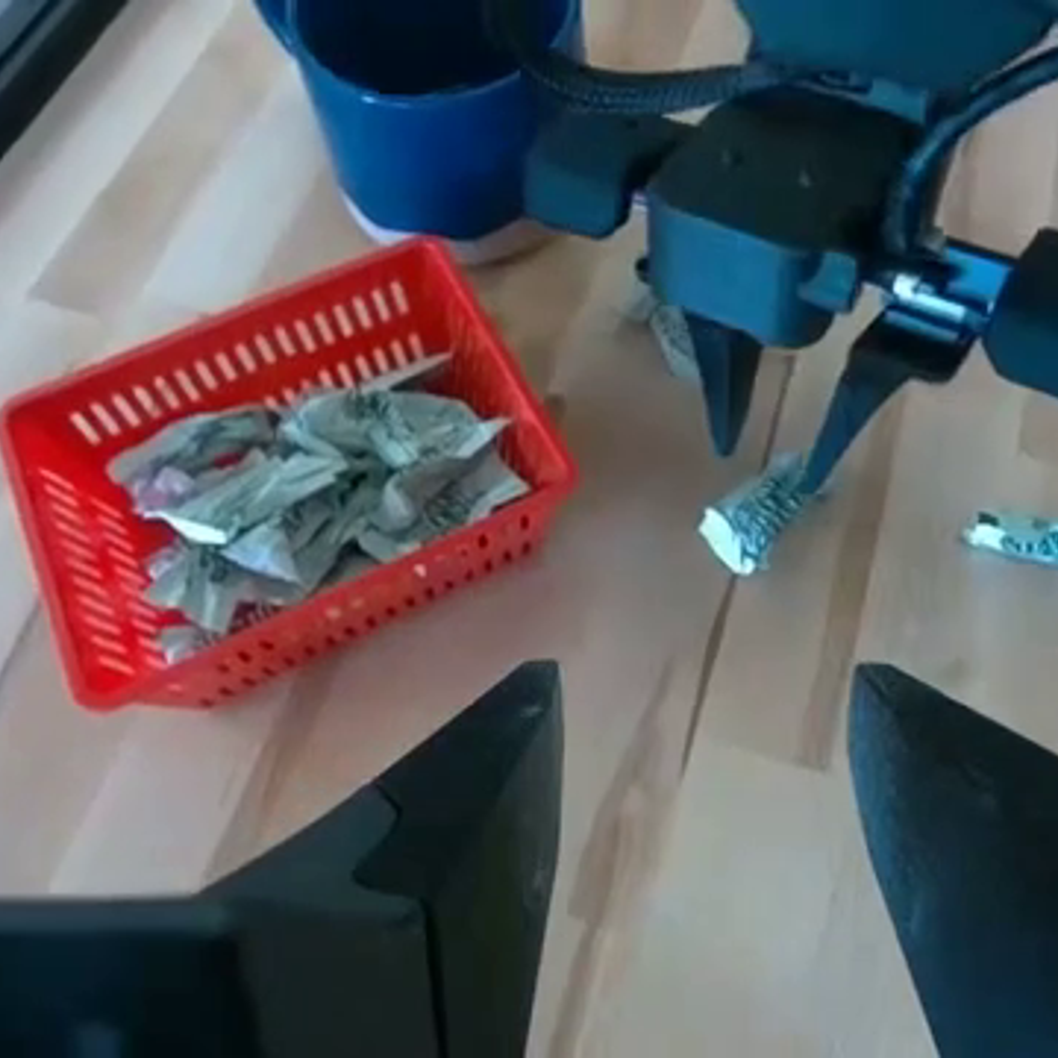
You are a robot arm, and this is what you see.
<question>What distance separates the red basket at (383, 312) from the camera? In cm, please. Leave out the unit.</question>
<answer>33.6</answer>
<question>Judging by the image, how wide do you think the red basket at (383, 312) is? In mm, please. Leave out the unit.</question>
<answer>150</answer>
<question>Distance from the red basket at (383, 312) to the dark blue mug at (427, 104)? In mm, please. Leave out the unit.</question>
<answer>71</answer>
